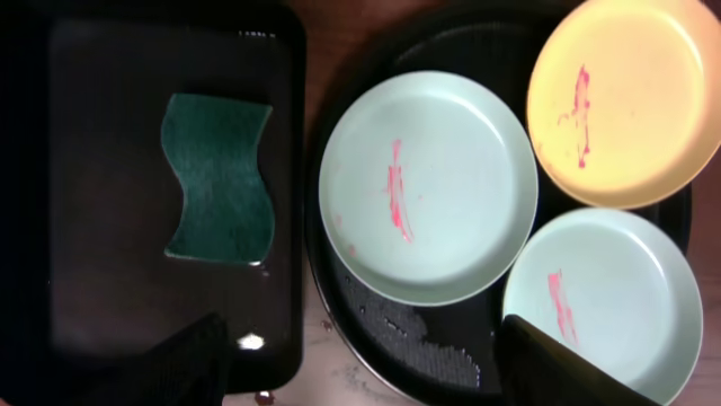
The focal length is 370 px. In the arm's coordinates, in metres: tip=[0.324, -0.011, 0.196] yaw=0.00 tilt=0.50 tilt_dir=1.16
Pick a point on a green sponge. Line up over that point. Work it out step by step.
Green sponge: pixel (214, 125)
Going straight down, the gripper lands at: (308, 247)
Gap right in the image ≈ -0.066 m
Gap up in the image ≈ 0.086 m
Image right, in the arm's axes = (cos(yaw), sin(yaw)) = (cos(0.00), sin(0.00)) = (1.000, 0.000)
Image up, in the arm's axes = (-sin(yaw), cos(yaw)) = (0.000, 1.000)
Move = gap right × image right + gap up × image up = -0.066 × (1.000, 0.000) + 0.086 × (0.000, 1.000) = (-0.066, 0.086) m
Goal = tip + move = (0.324, -0.011) + (-0.066, 0.086) = (0.258, 0.075) m
Length of the move = √((-0.066)² + 0.086²) = 0.108 m
Lined up to begin with (within 0.02 m)? 0.108 ≥ 0.02, so no
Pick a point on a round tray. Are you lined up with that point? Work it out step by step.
Round tray: pixel (424, 345)
Going straight down, the gripper lands at: (308, 247)
Gap right in the image ≈ 0.100 m
Gap up in the image ≈ -0.088 m
Image right, in the arm's axes = (cos(yaw), sin(yaw)) = (cos(0.00), sin(0.00)) = (1.000, 0.000)
Image up, in the arm's axes = (-sin(yaw), cos(yaw)) = (0.000, 1.000)
Move = gap right × image right + gap up × image up = 0.100 × (1.000, 0.000) + (-0.088) × (0.000, 1.000) = (0.100, -0.088) m
Goal = tip + move = (0.324, -0.011) + (0.100, -0.088) = (0.424, -0.099) m
Length of the move = √(0.100² + (-0.088)²) = 0.133 m
Lined up (within 0.02 m)? 0.133 ≥ 0.02, so no
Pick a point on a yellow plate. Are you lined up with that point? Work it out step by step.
Yellow plate: pixel (624, 90)
Going straight down, the gripper lands at: (308, 247)
Gap right in the image ≈ 0.279 m
Gap up in the image ≈ 0.137 m
Image right, in the arm's axes = (cos(yaw), sin(yaw)) = (cos(0.00), sin(0.00)) = (1.000, 0.000)
Image up, in the arm's axes = (-sin(yaw), cos(yaw)) = (0.000, 1.000)
Move = gap right × image right + gap up × image up = 0.279 × (1.000, 0.000) + 0.137 × (0.000, 1.000) = (0.279, 0.137) m
Goal = tip + move = (0.324, -0.011) + (0.279, 0.137) = (0.603, 0.126) m
Length of the move = √(0.279² + 0.137²) = 0.311 m
Lined up (within 0.02 m)? 0.311 ≥ 0.02, so no
